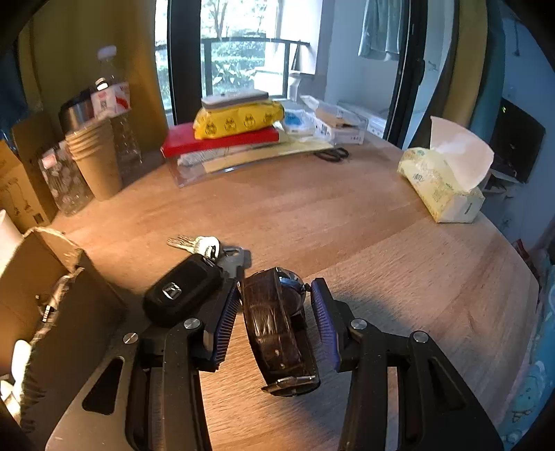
between the brown leather watch at column 278, row 326 and the tissue pack at column 443, row 184 which is further from camera
Format: JSON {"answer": "tissue pack"}
Let me check the distance from the brown leather watch at column 278, row 326 to the tissue pack at column 443, row 184. [millimeters] Format: JSON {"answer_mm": 252}
Give the depth of the yellow pack at column 236, row 128 relative to the camera. [millimeters] Format: JSON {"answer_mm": 285}
